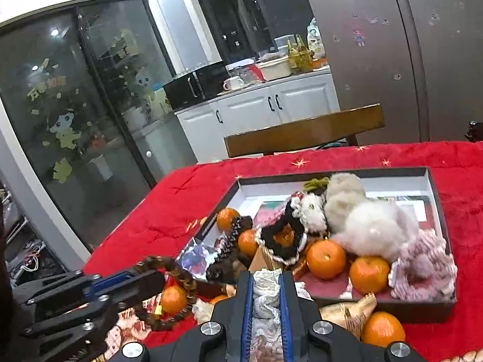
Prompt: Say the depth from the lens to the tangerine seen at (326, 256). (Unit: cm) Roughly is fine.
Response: Roughly 25 centimetres.

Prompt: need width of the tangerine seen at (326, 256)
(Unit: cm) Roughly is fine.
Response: Roughly 4 centimetres.

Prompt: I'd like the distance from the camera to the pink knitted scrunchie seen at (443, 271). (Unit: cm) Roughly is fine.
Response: Roughly 16 centimetres.

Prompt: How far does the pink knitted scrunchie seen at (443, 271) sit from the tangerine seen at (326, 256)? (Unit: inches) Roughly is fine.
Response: Roughly 5 inches.

